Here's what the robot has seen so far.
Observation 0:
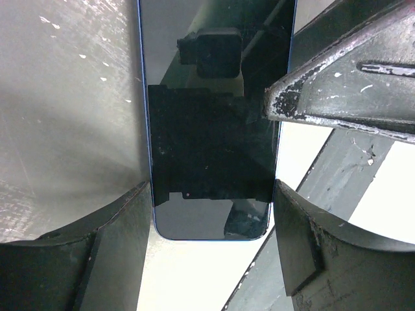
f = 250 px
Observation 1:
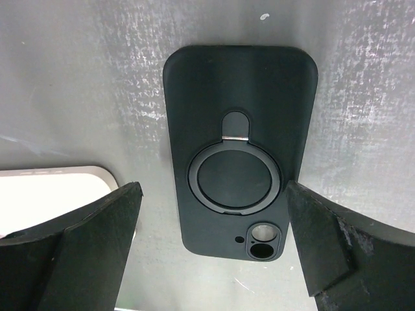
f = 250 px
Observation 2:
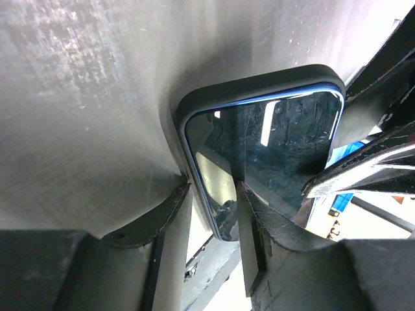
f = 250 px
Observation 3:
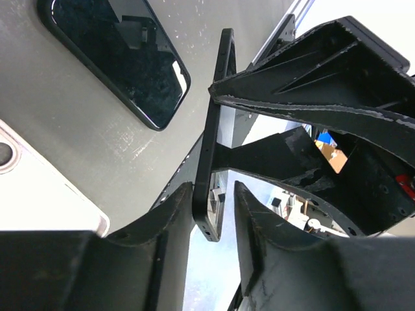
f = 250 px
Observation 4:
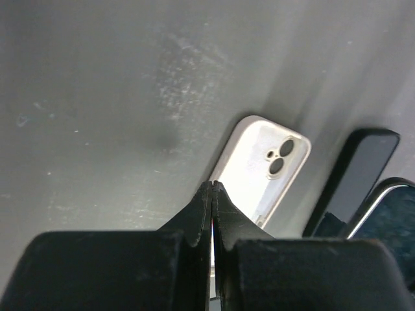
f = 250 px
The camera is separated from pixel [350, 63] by 20 centimeters.
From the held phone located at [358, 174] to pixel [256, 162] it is 14 centimeters.
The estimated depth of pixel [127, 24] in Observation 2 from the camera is 8 centimeters.
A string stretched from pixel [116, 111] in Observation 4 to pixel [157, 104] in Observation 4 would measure 2 centimeters.
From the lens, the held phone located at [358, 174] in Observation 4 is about 27 centimeters away.
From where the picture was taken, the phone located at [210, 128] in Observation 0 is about 13 centimeters away.
